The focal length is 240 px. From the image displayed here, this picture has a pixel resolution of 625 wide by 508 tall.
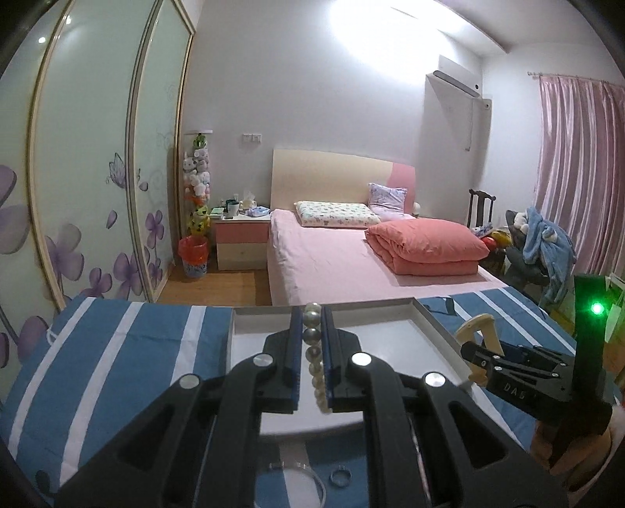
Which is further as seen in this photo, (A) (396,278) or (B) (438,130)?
(B) (438,130)

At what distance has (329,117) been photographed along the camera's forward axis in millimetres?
1978

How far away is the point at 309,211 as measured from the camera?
1.887 m

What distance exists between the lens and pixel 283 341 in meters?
0.092

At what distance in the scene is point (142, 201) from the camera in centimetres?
124.8

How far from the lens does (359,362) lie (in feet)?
0.243

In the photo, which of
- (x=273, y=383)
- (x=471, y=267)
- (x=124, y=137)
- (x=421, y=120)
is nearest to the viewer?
(x=273, y=383)

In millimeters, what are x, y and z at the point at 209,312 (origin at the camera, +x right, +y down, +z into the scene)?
(-176, 99, 380)

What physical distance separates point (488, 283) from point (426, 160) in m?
1.685

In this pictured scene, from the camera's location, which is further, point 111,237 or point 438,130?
point 438,130

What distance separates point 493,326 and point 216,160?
2.226 m

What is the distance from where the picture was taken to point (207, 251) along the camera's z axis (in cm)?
184.8

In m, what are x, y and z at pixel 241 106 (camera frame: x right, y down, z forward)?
(-0.624, -1.324, 1.774)

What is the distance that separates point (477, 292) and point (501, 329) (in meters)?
0.163

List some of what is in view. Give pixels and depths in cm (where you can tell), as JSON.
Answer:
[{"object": "white pearl bracelet", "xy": [313, 354]}, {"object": "bed", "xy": [352, 254], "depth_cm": 145.4}, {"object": "grey tray", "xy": [437, 324], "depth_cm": 35.3}]

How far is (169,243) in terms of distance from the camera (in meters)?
1.817

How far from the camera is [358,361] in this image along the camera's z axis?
7.5 centimetres

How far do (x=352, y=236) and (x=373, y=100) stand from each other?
4.782 ft
